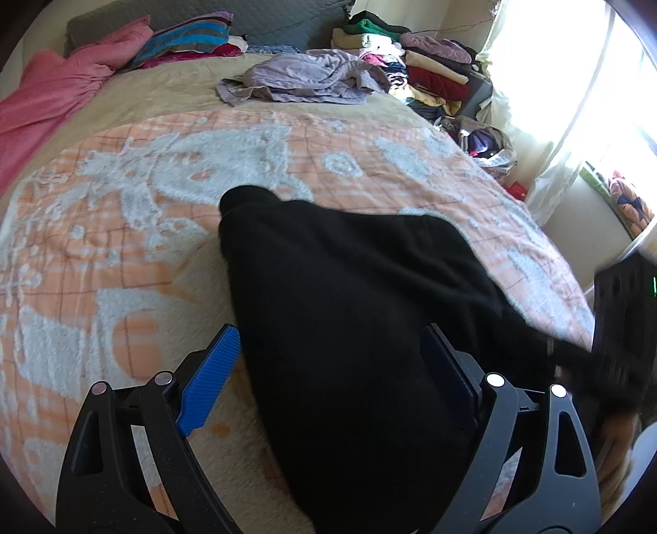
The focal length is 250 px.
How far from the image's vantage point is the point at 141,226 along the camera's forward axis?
0.199m

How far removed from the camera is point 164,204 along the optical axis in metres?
0.223

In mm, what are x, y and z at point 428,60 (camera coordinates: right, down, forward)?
(638, -1280, 1126)

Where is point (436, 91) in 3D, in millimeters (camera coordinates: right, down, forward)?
(706, -1112, 1262)

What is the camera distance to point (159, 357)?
13.9 centimetres

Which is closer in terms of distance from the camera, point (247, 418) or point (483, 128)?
point (247, 418)

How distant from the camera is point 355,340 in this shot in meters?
0.124

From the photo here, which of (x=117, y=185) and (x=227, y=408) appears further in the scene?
(x=117, y=185)

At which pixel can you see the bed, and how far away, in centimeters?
(171, 83), 55.5 centimeters

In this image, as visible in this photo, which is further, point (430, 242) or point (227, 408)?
point (430, 242)

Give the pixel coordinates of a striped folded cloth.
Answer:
(189, 40)

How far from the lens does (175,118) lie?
1.115ft

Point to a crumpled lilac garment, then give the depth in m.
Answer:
(303, 79), 0.534 m

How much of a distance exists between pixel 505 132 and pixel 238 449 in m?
1.946

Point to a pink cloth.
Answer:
(52, 93)

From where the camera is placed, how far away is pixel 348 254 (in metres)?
0.163

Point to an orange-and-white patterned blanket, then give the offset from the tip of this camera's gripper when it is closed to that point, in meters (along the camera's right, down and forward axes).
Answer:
(165, 197), offset (-0.177, -0.105, 0.099)

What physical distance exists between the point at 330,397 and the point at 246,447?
0.074 meters

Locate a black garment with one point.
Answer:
(349,312)

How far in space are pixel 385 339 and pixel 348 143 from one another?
0.358 metres

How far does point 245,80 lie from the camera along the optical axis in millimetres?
500

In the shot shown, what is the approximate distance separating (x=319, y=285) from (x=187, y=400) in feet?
0.307

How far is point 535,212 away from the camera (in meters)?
1.123
